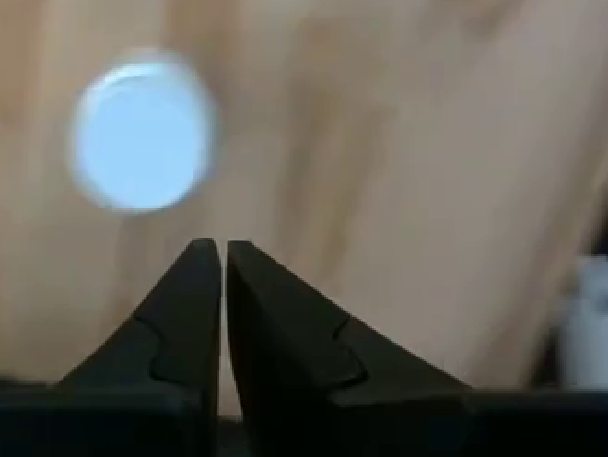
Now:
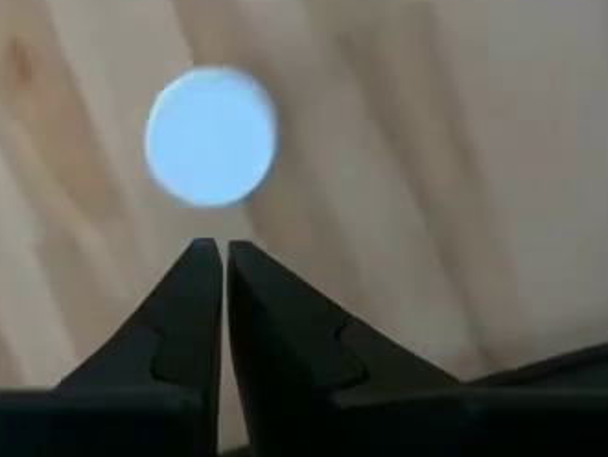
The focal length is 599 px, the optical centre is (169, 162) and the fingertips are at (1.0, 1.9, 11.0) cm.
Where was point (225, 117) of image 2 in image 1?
[167, 127]
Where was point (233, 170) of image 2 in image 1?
[148, 182]
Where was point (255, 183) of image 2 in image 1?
[161, 203]
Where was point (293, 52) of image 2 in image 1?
[256, 81]
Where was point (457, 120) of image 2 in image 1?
[349, 216]
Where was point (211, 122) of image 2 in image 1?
[153, 130]
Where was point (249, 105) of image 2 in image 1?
[191, 122]
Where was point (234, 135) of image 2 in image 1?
[167, 153]
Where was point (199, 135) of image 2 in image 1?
[136, 136]
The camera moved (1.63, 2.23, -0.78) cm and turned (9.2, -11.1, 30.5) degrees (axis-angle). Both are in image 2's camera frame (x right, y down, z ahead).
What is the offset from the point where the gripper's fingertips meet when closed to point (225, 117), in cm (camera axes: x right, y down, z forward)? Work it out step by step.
In image 1: (167, 127)
Lens distortion: small
With the camera's turn undone = (167, 127) rotated by (-9.2, 11.1, -30.5) degrees = (287, 195)
Shift in y = 195 − 117 = 78 px
Pixels from centre = 195 − 162 = 33 px
Depth = (focal length × move down − pixels from centre × move ahead) / shift = (599 × 2.23 − 33 × (-0.78)) / 78 = (1335.77 − (-25.74)) / 78 = 1361.51 / 78 = 17.5 cm
Right of the camera = (x − centre x) × depth / focal length = (225 − 169) × 17.5 / 599 = 1.6 cm
Down from the camera = (y − centre y) × depth / focal length = (117 − 162) × 17.5 / 599 = -1.3 cm
From the fingertips = (right, down, depth) − fingertips = (1.6, -1.3, 17.5) − (1.0, 1.9, 11.0) = (0.6, -3.2, 6.5) cm
Between the fingers? no
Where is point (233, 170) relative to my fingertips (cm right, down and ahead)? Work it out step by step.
In image 1: (148, 182)
Lens distortion: small
With the camera's turn undone = (148, 182) rotated by (-9.2, 11.1, -30.5) degrees = (300, 254)
Shift in y = 254 − 170 = 84 px
Pixels from centre = 254 − 162 = 92 px
Depth = (focal length × move down − pixels from centre × move ahead) / shift = (599 × 2.23 − 92 × (-0.78)) / 84 = (1335.77 − (-71.76)) / 84 = 1407.53 / 84 = 16.8 cm
Right of the camera = (x − centre x) × depth / focal length = (233 − 169) × 16.8 / 599 = 1.8 cm
Down from the camera = (y − centre y) × depth / focal length = (170 − 162) × 16.8 / 599 = 0.2 cm
From the fingertips = (right, down, depth) − fingertips = (1.8, 0.2, 16.8) − (1.0, 1.9, 11.0) = (0.8, -1.7, 5.8) cm
Between the fingers? no
